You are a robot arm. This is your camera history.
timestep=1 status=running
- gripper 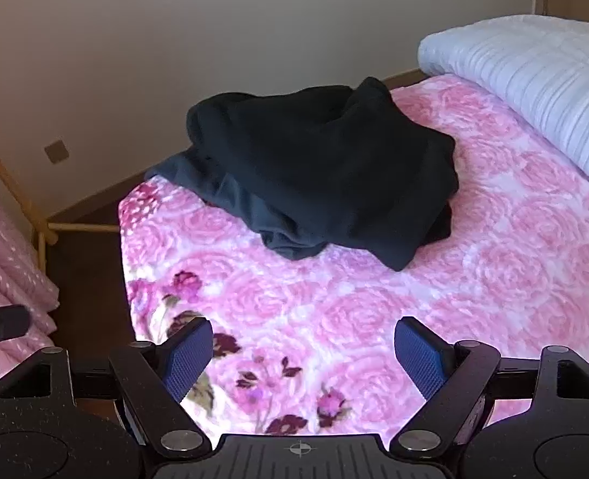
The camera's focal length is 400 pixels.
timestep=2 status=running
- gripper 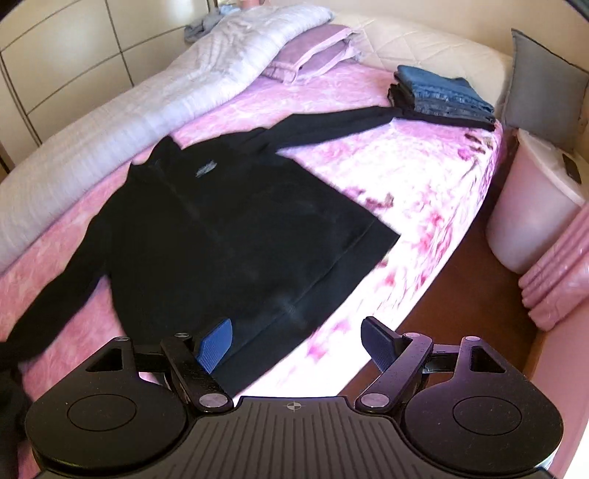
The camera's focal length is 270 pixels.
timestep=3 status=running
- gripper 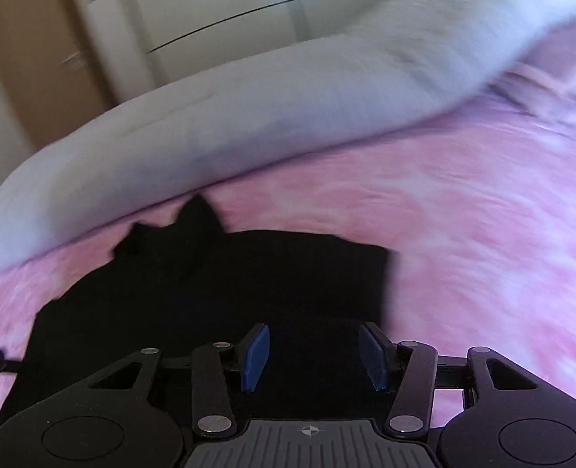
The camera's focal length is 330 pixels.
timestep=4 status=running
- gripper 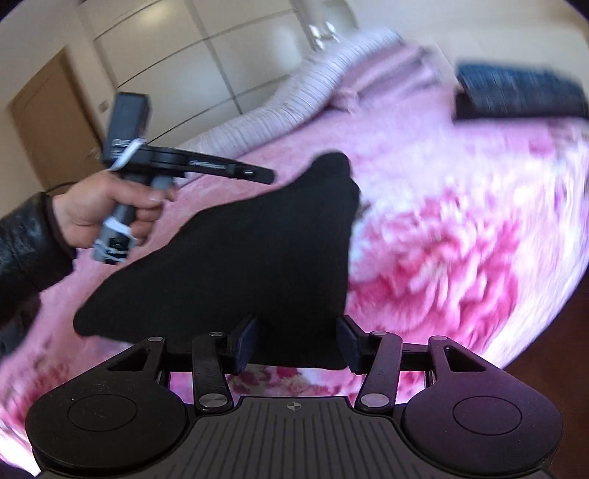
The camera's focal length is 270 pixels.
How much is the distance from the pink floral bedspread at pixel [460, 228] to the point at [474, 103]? about 1.3 feet
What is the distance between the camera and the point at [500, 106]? about 1.2 feet
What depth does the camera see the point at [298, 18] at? about 5.1 feet
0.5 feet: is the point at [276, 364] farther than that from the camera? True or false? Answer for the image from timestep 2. true
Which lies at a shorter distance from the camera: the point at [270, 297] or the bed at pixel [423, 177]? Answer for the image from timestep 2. the point at [270, 297]
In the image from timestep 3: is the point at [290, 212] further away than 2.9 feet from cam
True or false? false
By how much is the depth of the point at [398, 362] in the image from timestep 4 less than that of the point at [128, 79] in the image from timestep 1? 4.2 feet
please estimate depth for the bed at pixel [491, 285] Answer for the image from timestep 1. about 1.7 feet
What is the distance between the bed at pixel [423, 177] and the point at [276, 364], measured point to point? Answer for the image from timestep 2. about 1.6 feet
